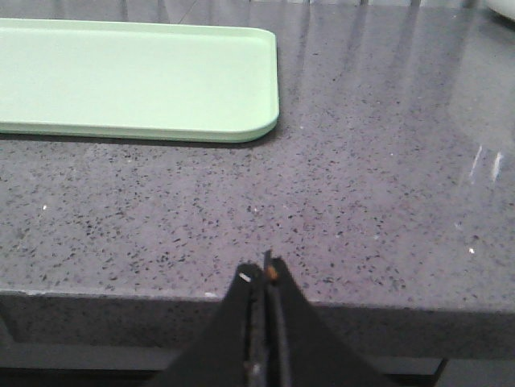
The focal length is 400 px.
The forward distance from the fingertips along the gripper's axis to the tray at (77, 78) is 27cm.
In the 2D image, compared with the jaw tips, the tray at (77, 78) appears higher.
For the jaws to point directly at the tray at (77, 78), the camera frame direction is up.
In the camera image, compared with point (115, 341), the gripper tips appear higher.
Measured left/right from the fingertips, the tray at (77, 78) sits 16cm to the left.
